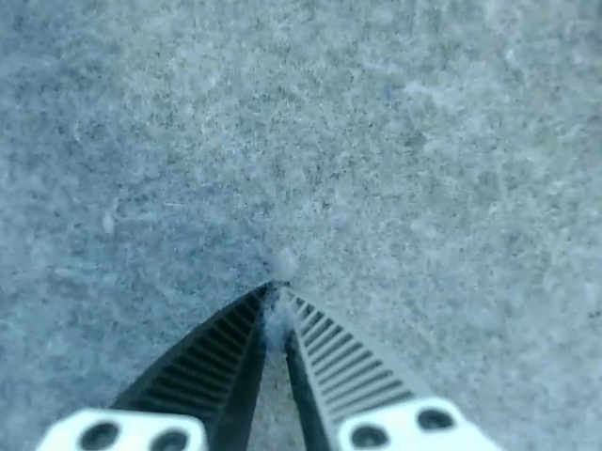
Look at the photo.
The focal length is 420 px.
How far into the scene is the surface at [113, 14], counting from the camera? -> 12.7 cm
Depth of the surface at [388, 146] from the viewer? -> 12.0 cm
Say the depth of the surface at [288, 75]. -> 12.3 cm
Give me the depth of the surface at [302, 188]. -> 12.2 cm
